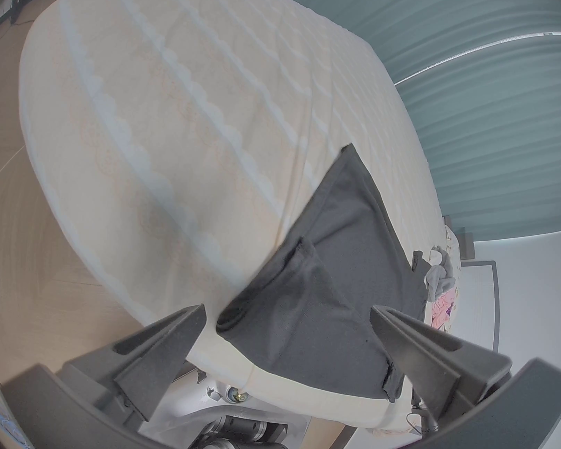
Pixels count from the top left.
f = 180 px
<question>What's the camera depth reading for the surface at (255,211)? Round it. Write numbers in words.</question>
<answer>Sixteen centimetres</answer>
<question>Quick sanity check: the surface at (350,367) more than 54 centimetres out from the camera?</question>
<answer>No</answer>
<question>Give the 3D distance separating the surface at (274,190) and the surface at (353,227). Round it. Write numbers in words.</question>
<answer>Fourteen centimetres</answer>
<question>Please compare the surface at (243,222) and the surface at (363,375) and say which is nearer to the camera.</question>
<answer>The surface at (243,222)</answer>
<question>Which is at less depth: the surface at (353,227) or the surface at (249,143)?</question>
<answer>The surface at (249,143)</answer>
<question>Distance of the surface at (363,375) relative to the surface at (249,143)? Round it. Write numbers in words.</question>
<answer>Thirty-nine centimetres</answer>
<question>please estimate depth for the surface at (274,190)
Round it. Write numbers in words.</question>
<answer>Eighteen centimetres</answer>
